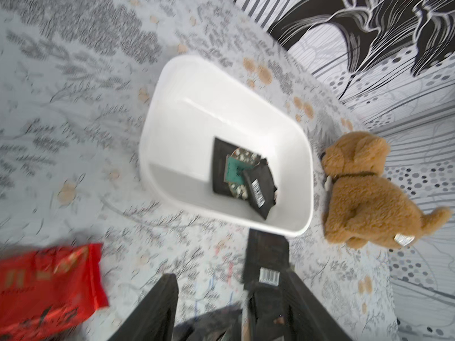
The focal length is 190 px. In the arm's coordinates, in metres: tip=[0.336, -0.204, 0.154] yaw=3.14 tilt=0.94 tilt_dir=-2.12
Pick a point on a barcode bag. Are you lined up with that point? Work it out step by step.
Barcode bag: at (267, 266)
Going straight down, the gripper lands at: (148, 255)
Error right in the picture: about 0.165 m
Error up in the picture: about -0.023 m
Picture right, in the arm's axes = (cos(yaw), sin(yaw)) = (cos(3.14), sin(3.14)) = (-1.000, 0.002)
Picture up, in the arm's axes = (-sin(yaw), cos(yaw)) = (-0.002, -1.000)
Move = error right * picture right + error up * picture up = 0.165 * (-1.000, 0.002) + (-0.023) * (-0.002, -1.000) = (-0.165, 0.023) m
New position = tip + move = (0.336, -0.204) + (-0.165, 0.023) = (0.171, -0.181) m
Distance to move = sqrt((-0.165)^2 + 0.023^2) = 0.167 m
Lined up (within 0.02 m)? 0.167 >= 0.02, so no
